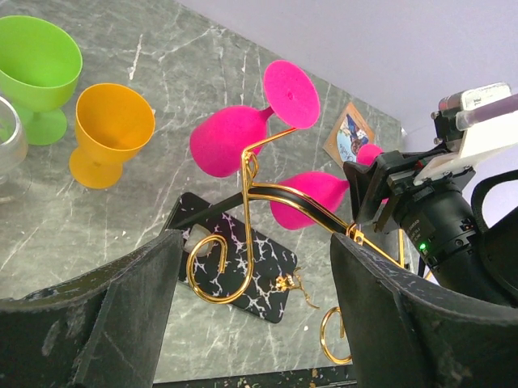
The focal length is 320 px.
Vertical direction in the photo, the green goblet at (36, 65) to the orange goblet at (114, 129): down.
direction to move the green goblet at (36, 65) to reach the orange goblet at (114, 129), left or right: right
